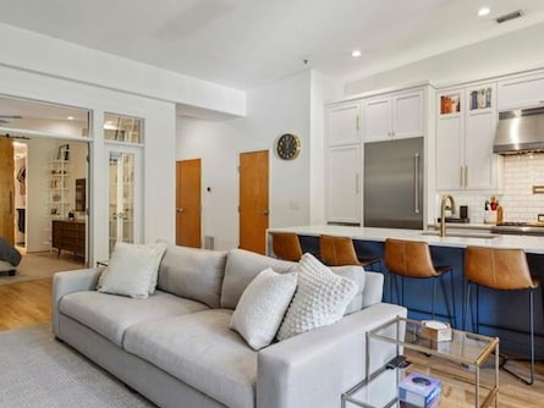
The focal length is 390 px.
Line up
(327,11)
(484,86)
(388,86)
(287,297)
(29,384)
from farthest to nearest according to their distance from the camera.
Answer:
(388,86) > (484,86) > (327,11) > (29,384) > (287,297)

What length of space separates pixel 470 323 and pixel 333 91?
14.2ft

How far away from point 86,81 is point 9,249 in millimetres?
2937

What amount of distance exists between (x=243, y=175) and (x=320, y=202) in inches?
60.7

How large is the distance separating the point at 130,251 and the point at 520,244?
292cm

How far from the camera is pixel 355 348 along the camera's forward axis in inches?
70.1

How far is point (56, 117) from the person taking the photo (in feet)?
16.4

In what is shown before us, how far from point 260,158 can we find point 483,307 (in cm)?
426

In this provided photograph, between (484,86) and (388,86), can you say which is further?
(388,86)

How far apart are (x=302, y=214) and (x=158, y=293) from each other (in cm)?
326

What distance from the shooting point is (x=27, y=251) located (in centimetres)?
863

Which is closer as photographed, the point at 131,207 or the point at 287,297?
the point at 287,297

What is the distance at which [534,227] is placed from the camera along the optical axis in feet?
14.3

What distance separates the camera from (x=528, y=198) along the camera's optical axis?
4.88 m

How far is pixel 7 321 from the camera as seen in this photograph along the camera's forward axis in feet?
12.1

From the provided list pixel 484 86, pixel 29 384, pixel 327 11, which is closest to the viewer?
pixel 29 384

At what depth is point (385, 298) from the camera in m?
3.50

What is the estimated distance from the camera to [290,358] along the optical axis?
1483 mm

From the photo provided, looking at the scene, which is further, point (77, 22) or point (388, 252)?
point (77, 22)

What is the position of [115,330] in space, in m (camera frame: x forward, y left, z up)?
(2.36, 0.97, -0.78)

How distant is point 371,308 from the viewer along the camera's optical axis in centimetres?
214

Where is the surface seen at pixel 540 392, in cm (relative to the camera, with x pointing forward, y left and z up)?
(242, -167, -118)

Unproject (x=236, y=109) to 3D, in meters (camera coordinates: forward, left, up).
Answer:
(6.69, 0.62, 1.63)
